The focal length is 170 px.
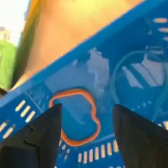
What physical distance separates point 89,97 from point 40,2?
87mm

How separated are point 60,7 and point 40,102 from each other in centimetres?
8.9

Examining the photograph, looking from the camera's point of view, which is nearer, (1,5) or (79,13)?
(1,5)

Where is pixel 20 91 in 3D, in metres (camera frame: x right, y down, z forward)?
(-0.038, 0.004, 0.102)

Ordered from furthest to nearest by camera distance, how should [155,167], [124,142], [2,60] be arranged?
[2,60], [124,142], [155,167]

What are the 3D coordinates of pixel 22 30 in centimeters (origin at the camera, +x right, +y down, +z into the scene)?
(-4.1, -3.5, 11.0)

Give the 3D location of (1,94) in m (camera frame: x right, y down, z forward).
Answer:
(-0.082, 0.011, 0.168)

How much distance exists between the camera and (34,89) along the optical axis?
0.161 m

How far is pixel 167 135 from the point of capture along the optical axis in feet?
0.222

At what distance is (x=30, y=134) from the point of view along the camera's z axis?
0.214 feet

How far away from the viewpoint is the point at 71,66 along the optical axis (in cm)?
14.7

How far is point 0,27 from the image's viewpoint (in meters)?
0.112

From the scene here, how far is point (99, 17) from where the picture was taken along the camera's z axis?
0.416ft

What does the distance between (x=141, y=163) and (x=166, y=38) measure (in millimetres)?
83

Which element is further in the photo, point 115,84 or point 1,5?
point 115,84

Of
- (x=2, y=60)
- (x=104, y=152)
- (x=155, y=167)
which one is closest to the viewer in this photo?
(x=155, y=167)

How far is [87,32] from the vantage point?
0.133 metres

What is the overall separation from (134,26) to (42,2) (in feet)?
0.229

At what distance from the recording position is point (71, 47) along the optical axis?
0.140 m

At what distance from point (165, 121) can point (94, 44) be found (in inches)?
4.46

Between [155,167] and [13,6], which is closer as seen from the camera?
[155,167]

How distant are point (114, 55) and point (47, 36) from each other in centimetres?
5.6

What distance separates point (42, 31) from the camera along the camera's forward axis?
0.137m
